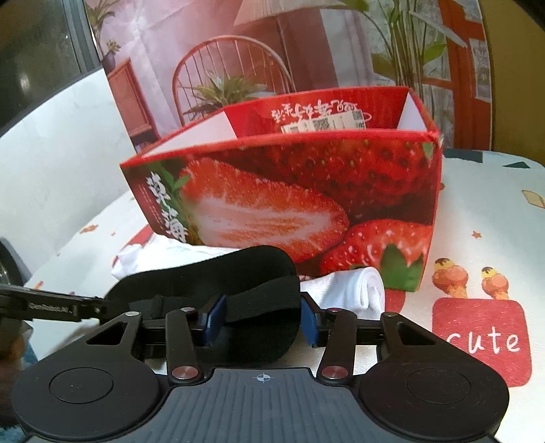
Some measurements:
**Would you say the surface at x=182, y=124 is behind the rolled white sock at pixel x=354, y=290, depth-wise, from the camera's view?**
Yes.

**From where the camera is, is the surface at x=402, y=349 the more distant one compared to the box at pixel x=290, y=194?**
No.

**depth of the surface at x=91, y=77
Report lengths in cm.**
85.2 centimeters.

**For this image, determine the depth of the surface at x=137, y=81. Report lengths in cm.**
73.2 centimeters.

